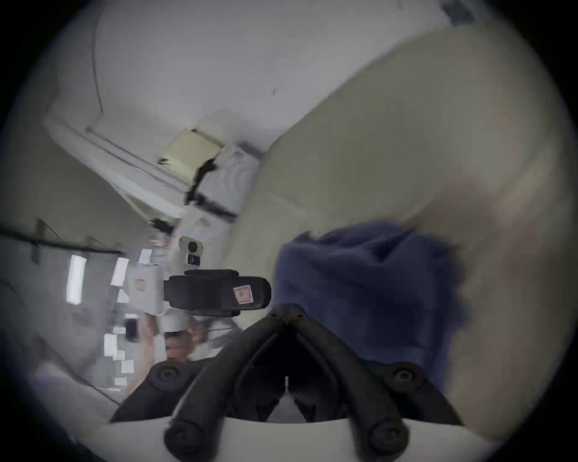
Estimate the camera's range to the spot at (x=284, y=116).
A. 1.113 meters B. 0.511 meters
A
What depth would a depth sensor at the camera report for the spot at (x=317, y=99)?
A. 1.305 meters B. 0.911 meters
B
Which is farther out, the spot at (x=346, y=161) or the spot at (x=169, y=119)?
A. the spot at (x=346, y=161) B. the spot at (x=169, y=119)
B
